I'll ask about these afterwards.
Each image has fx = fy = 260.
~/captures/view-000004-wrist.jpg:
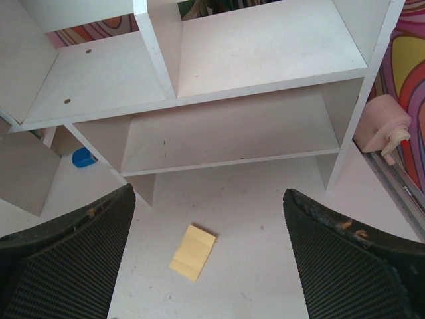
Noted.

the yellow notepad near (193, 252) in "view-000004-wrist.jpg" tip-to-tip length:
8 cm
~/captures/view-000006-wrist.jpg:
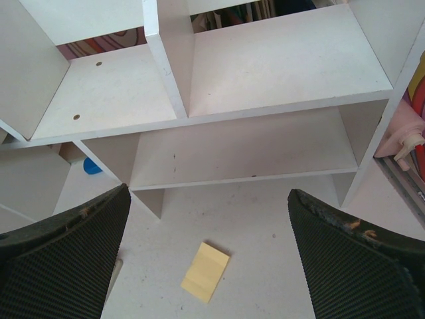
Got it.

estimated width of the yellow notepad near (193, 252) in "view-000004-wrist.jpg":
5 cm
